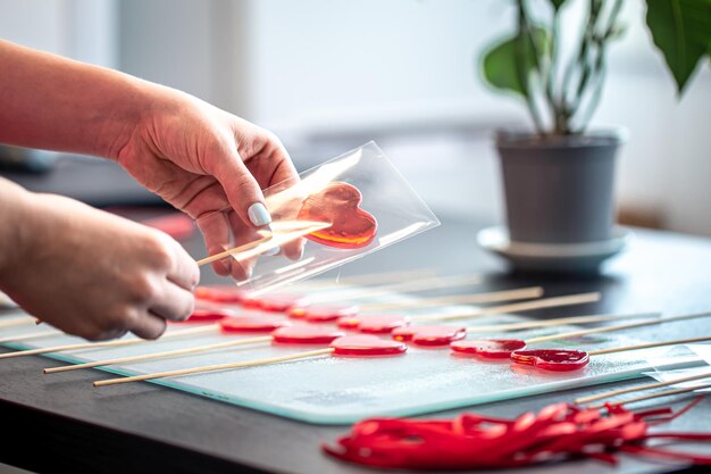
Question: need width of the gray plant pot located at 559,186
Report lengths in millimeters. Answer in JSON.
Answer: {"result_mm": 97}

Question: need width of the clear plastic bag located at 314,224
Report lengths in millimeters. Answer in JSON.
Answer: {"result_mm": 70}

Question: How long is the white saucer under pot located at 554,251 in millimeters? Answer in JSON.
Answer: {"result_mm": 125}

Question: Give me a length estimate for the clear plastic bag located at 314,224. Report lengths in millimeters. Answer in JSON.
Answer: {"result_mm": 148}

